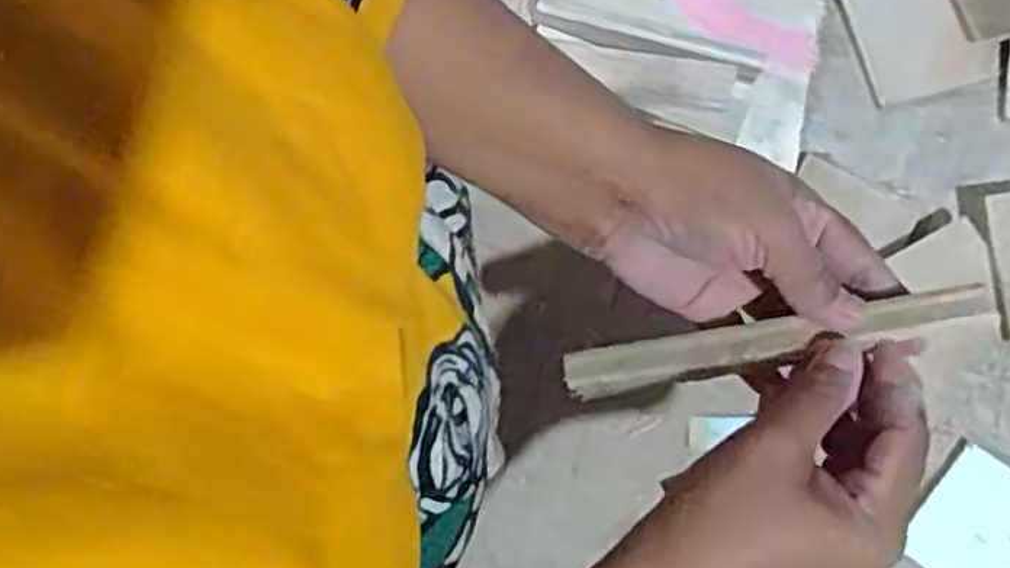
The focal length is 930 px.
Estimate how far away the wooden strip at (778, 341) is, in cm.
38.2
